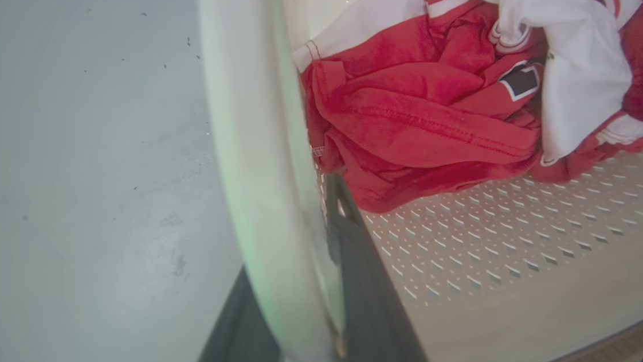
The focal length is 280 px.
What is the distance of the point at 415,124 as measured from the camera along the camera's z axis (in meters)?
0.195

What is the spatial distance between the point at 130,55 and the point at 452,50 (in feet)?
0.847

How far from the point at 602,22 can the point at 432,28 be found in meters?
0.104

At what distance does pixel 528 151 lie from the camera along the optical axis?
191 millimetres

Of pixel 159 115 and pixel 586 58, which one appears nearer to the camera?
pixel 586 58

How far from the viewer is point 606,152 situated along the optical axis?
0.214 meters

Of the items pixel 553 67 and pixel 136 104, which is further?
pixel 136 104

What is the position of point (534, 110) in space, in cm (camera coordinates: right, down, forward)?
(15.0, -5.0, 19.2)

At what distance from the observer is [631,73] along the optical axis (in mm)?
179

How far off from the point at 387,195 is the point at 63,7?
301mm

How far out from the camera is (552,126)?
181mm

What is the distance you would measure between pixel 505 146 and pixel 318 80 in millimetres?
140

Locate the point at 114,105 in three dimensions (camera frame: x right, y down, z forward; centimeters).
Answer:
(-17.8, -6.5, 23.6)

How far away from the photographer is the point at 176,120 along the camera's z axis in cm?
24.6

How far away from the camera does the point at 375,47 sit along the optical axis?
8.41 inches

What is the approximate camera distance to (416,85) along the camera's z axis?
7.88 inches

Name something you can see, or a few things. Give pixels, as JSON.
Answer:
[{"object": "white loop handle", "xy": [254, 138]}]
